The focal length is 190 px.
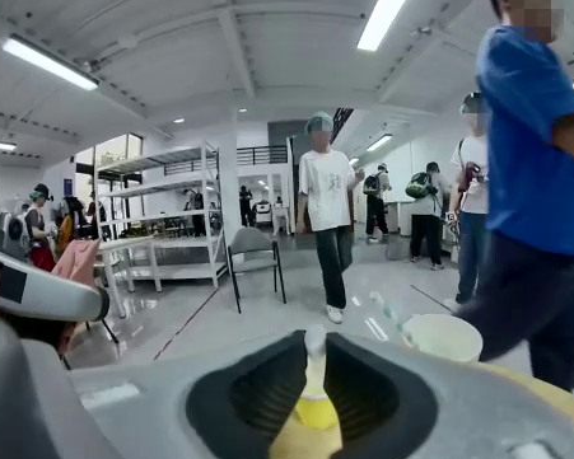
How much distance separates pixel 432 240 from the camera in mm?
2429

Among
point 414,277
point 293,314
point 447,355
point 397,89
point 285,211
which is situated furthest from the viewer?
point 285,211

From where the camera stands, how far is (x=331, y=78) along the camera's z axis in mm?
2587

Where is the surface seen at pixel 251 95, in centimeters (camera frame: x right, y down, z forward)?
(-61.2, -213.9, 278.7)

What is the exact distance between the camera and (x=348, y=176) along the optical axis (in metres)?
1.598

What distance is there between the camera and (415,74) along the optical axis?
84.30 inches

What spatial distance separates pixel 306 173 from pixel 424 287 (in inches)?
76.50

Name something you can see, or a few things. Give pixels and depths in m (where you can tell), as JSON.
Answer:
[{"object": "thin white straw", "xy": [315, 349]}, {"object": "yellow cup", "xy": [317, 411], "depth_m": 0.126}]

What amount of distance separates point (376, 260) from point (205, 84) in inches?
162.66

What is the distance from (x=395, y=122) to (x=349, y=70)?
2296 millimetres

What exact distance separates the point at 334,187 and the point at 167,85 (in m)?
3.112

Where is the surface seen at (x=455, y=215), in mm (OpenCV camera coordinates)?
(1307, -127, 1186)

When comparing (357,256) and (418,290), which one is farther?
(357,256)

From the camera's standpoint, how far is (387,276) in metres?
2.438

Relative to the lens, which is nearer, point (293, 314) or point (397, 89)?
point (293, 314)

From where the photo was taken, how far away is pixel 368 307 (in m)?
1.790

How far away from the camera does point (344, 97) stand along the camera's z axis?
9.451 feet

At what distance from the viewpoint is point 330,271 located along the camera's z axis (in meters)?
1.590
